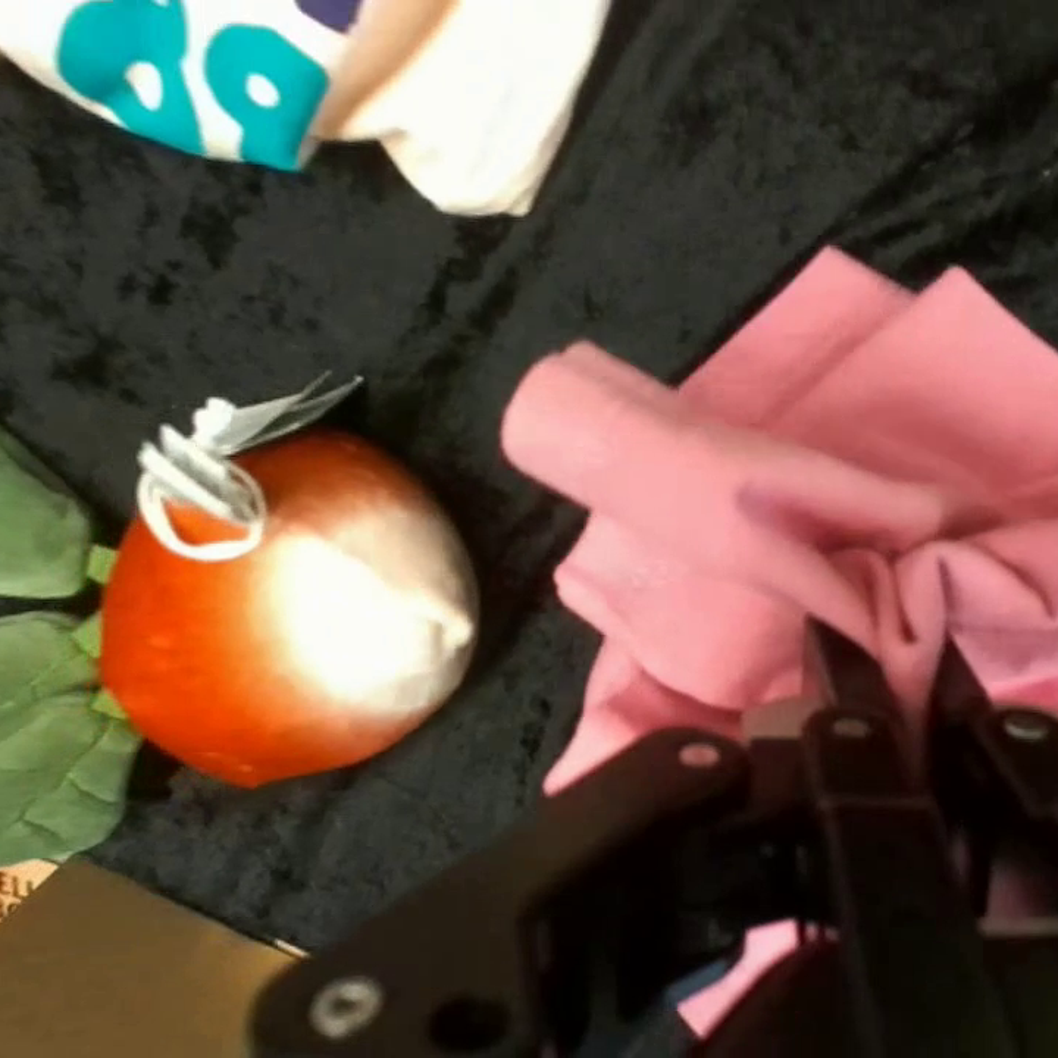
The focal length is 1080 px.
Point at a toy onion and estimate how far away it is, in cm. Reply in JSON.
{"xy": [288, 623], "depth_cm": 21.5}
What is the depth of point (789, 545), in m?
0.161
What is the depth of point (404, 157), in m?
0.226
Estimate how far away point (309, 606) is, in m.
0.216
